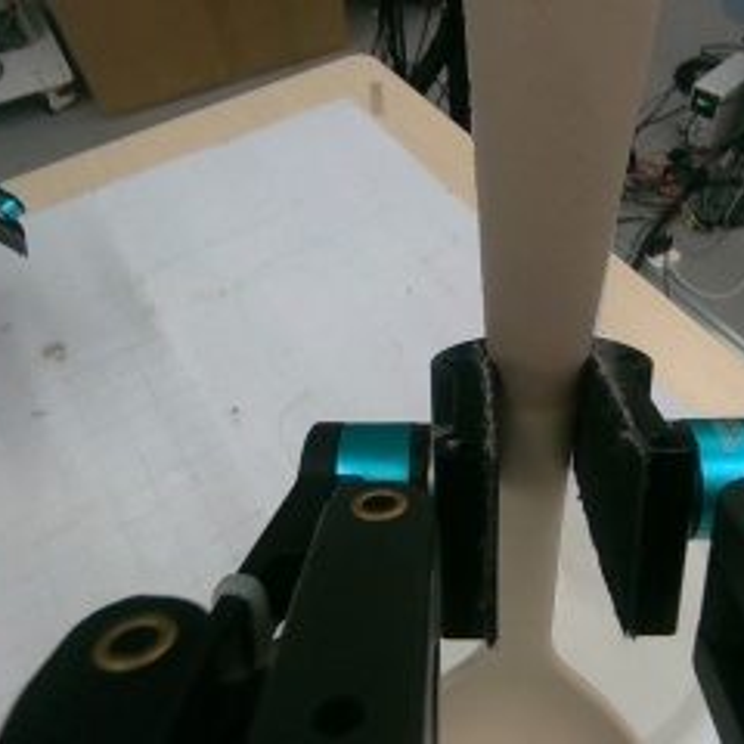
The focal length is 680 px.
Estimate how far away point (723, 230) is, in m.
1.476
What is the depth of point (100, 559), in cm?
39.2
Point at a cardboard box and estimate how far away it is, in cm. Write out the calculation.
Position in the image: (162, 51)
Edge pixels: (75, 58), (314, 58)
Apparent size = 314 - 75 = 239 px
Actual size ~ 64.3 cm
Depth = focal length * actual size / apparent size = 680 * 64.3 / 239 = 182.9 cm
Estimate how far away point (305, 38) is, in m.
1.985
